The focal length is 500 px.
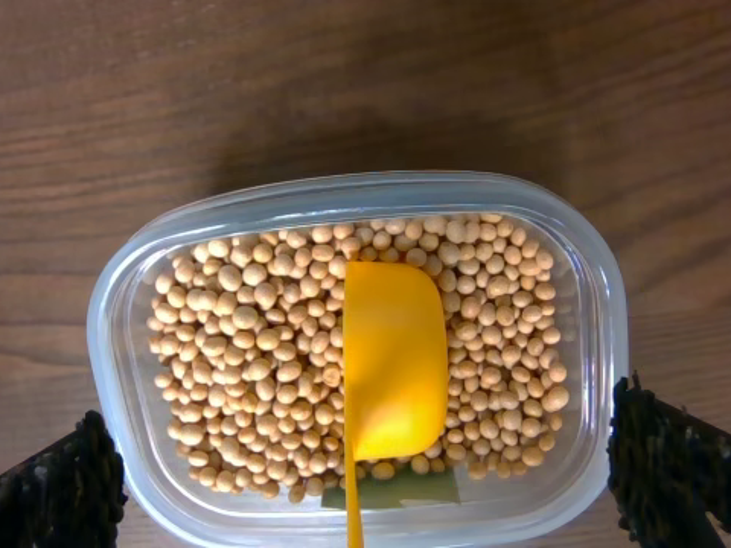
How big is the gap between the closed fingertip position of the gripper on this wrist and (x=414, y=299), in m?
0.067

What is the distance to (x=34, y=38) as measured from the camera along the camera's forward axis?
196mm

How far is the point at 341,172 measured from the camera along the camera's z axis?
208 millimetres

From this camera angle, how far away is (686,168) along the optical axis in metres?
0.206

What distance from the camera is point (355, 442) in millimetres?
150

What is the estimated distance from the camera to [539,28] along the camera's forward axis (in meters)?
0.194

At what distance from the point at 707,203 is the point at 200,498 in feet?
0.761

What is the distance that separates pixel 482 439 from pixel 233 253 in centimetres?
10.6

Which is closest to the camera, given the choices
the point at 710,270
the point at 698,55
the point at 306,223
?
the point at 306,223

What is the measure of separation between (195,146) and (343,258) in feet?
0.305

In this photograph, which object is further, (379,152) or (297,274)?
(379,152)

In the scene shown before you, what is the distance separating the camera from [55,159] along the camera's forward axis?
20.8 cm

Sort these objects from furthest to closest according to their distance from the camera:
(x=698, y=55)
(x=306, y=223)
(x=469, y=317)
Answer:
(x=698, y=55) → (x=469, y=317) → (x=306, y=223)

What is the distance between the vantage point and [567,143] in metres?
0.204

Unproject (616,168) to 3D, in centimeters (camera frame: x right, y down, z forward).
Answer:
(10.3, -4.4, 20.6)

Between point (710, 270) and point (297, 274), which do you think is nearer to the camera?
point (297, 274)

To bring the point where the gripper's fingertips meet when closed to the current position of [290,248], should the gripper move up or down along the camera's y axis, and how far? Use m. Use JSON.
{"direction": "up", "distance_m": 0.043}

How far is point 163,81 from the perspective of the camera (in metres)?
0.200

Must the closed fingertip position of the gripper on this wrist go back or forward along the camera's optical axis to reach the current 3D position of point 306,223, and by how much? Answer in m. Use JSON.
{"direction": "forward", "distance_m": 0.049}

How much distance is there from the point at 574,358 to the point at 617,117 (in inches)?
4.10

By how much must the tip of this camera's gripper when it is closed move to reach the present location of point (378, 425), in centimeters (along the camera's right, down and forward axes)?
(0.8, 1.2, 5.6)

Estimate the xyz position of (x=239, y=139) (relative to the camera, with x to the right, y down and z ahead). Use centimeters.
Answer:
(-5.3, -5.6, 20.5)

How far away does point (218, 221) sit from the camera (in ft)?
0.469

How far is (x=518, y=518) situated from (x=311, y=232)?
116 millimetres

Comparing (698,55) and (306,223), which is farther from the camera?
(698,55)

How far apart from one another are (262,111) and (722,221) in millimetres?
198

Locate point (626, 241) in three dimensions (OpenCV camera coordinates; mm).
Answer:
(111, -14, 213)
